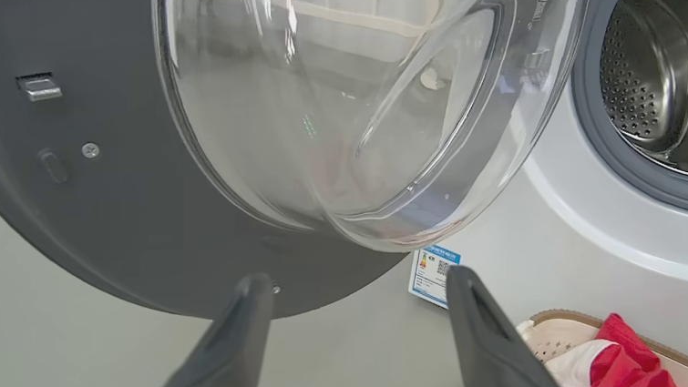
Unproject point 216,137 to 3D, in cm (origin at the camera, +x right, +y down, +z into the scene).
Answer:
(-6.3, -2.8, 22.6)

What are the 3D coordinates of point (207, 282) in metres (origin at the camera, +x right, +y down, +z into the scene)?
(-0.081, 0.054, 0.271)

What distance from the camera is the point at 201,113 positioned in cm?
21.8

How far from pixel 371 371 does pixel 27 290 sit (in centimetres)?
48.8

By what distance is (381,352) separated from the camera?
618 mm

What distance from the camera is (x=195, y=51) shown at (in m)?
0.202

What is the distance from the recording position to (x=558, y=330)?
52.3cm

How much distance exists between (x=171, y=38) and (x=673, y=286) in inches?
21.57

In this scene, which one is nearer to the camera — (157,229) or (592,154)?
(157,229)

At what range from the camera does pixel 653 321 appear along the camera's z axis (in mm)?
498

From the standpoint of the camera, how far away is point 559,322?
0.521m

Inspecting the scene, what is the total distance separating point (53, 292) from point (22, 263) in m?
0.089

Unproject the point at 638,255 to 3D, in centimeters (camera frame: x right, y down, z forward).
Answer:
(34.0, 7.2, 48.9)

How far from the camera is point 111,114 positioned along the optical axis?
7.68 inches

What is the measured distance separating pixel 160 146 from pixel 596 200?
472mm

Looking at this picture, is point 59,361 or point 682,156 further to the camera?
point 682,156

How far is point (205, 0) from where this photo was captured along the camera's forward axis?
0.193 meters

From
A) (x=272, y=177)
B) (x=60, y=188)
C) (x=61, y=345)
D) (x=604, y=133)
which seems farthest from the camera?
(x=61, y=345)

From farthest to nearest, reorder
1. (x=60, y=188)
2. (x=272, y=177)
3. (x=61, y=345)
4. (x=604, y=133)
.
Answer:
(x=61, y=345)
(x=604, y=133)
(x=272, y=177)
(x=60, y=188)

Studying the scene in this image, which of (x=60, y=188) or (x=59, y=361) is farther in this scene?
(x=59, y=361)

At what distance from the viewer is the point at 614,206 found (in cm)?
48.8

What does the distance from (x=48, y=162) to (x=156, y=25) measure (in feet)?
0.232

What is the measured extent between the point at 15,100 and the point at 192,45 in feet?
0.231
